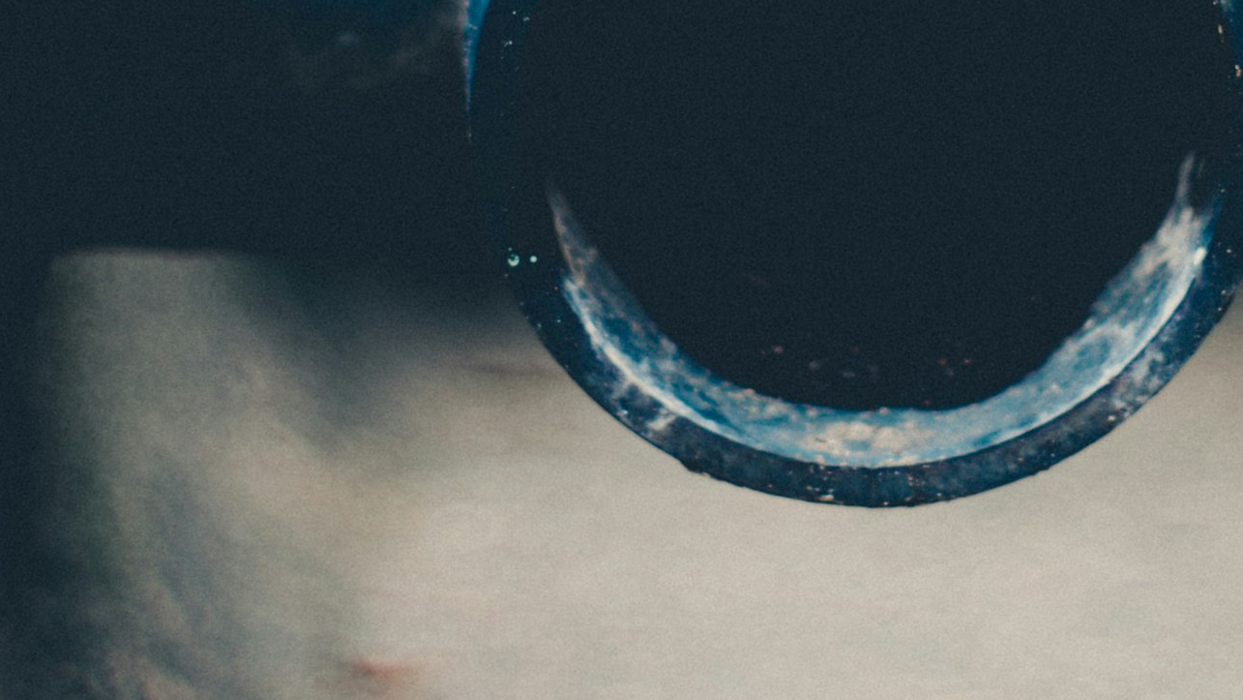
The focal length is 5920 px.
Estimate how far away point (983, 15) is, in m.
0.49
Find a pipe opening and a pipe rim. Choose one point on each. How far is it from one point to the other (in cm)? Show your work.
Pipe opening: pixel (876, 83), depth ≈ 48.8 cm
Pipe rim: pixel (832, 435), depth ≈ 42.7 cm
Gap in the image plane ≈ 2.5 cm
Depth gap = 48.8 - 42.7 = 6.1 cm
Distance = sqrt(gap in the image plane^2 + depth gap^2) = sqrt(2.5^2 + 6.1^2) = 6.6 cm
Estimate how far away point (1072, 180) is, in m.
0.48
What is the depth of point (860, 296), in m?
0.47
